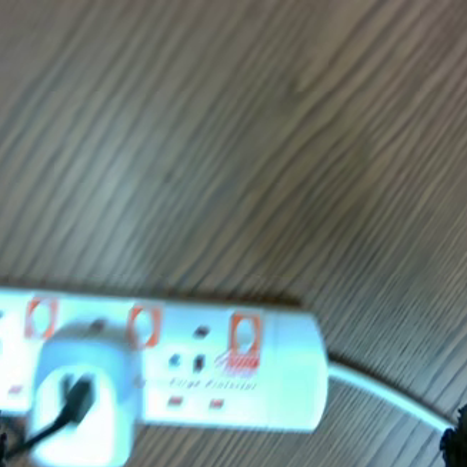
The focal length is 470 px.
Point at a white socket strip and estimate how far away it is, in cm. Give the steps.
Pixel: (187, 363)
Opposite edges: (127, 459), (138, 298)
Size in pixels = sqrt((138 - 127)^2 + (459 - 298)^2) = 161 px
True size: about 8.0 cm
Depth = focal length * true size / size in pixels = 470 * 8.0 / 161 = 23.4 cm
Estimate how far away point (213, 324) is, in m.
0.247
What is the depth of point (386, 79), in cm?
25.7
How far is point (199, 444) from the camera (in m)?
0.280
